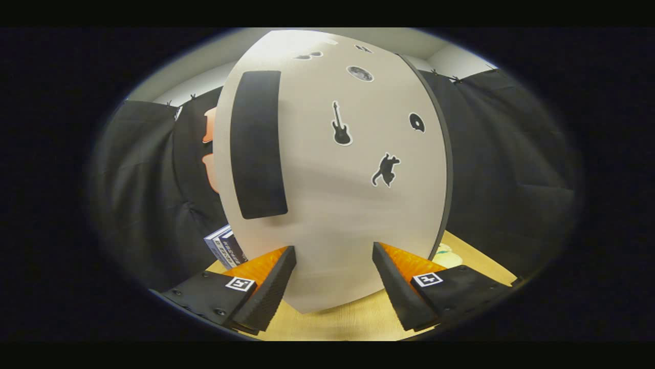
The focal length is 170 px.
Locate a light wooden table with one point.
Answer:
(337, 320)

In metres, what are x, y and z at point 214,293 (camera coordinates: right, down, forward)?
(-0.063, 0.064, 0.056)

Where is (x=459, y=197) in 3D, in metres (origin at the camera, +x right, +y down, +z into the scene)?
(0.782, 0.044, 0.802)

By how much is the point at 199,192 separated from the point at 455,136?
162.8 centimetres

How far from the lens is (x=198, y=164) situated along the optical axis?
0.794 metres

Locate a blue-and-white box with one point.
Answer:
[225, 247]

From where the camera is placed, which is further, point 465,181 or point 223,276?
point 465,181

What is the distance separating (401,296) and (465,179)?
3.473 ft

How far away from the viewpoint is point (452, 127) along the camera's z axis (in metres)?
0.746

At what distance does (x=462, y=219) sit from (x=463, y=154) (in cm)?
46.5

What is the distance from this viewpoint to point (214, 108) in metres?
0.721

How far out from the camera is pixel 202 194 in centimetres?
82.0

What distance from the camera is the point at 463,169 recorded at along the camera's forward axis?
30.36 inches

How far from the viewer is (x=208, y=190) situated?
31.89 inches

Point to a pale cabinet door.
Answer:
(328, 205)

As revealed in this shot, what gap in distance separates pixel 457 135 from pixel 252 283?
1.151 meters

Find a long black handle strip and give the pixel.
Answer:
[257,145]

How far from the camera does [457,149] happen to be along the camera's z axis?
2.508 ft

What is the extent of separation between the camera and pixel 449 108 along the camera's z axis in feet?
2.372
